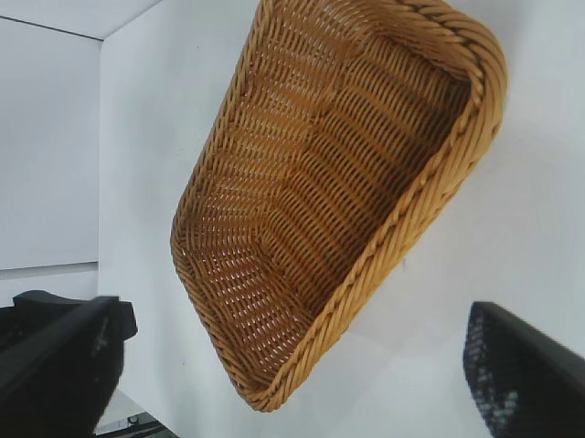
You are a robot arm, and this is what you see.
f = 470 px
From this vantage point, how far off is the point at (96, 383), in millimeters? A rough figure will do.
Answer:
103 millimetres.
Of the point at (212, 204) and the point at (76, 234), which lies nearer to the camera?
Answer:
The point at (212, 204).
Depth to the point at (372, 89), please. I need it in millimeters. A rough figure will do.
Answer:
336 millimetres.
